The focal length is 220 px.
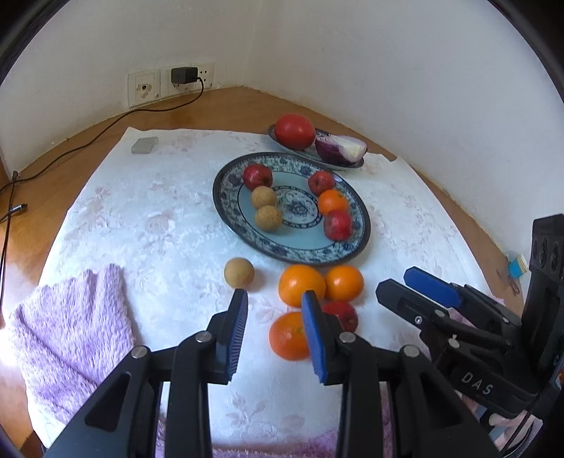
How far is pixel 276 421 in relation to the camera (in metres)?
0.107

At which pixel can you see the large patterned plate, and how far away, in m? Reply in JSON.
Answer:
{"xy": [225, 208], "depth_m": 0.198}

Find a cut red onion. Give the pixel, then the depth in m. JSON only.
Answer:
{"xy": [340, 149], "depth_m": 0.272}

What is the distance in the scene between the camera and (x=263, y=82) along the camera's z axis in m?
0.570

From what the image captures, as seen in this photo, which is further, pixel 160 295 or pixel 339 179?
pixel 339 179

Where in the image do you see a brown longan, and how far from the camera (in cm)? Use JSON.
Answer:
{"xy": [239, 272], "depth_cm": 15.4}

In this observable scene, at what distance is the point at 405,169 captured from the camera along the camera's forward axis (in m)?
0.404

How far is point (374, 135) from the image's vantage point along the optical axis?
498 millimetres

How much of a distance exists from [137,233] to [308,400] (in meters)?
0.199

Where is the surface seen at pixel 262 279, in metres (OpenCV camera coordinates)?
(-0.009, 0.032, 0.175)

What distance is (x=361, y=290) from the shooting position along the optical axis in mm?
166

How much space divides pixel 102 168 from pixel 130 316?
0.222 m

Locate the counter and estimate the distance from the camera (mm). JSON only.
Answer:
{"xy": [219, 105], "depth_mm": 433}

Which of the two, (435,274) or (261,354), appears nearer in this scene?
(261,354)

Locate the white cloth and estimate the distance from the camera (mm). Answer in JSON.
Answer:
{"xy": [148, 225], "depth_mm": 181}

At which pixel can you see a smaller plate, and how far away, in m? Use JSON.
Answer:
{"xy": [273, 135], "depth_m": 0.318}

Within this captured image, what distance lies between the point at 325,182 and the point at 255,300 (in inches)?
6.05

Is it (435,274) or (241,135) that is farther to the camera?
(241,135)

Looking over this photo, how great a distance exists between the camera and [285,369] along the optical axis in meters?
0.133

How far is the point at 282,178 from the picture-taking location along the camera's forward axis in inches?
10.36

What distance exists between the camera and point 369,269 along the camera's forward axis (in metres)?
0.209

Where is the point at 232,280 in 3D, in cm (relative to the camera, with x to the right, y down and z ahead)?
(-3.0, 2.9, 15.4)

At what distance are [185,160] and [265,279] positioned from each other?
193 mm
